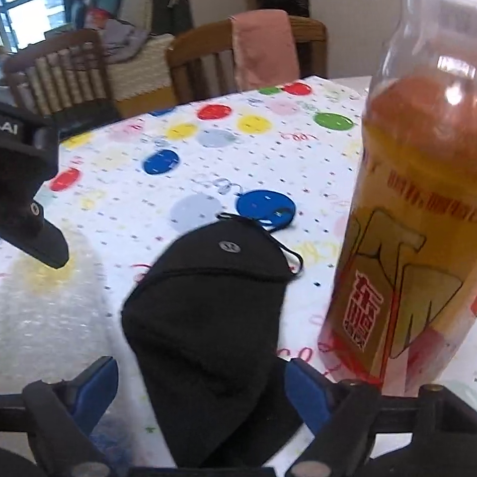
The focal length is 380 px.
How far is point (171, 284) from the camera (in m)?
0.208
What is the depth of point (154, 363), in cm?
17.8
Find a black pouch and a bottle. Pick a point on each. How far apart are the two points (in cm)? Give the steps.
Black pouch: pixel (200, 323), depth ≈ 18.5 cm
Bottle: pixel (455, 118), depth ≈ 7.3 cm
Gap across the image ≈ 9.1 cm
Depth gap = 18.5 - 7.3 = 11.2 cm
Straight-line distance = √(gap across the image² + depth gap²) = √(9.1² + 11.2²) = 14.4 cm
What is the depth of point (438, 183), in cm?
8.2
